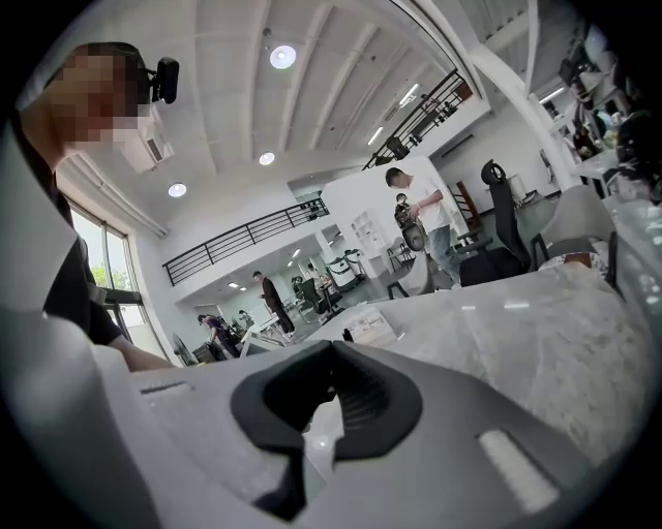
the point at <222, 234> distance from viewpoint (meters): 4.63
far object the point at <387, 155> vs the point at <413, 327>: point at <387, 155>
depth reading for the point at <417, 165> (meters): 2.80
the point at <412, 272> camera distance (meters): 1.25
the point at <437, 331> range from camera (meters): 0.39
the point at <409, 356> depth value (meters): 0.37
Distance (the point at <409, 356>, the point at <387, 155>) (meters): 6.57
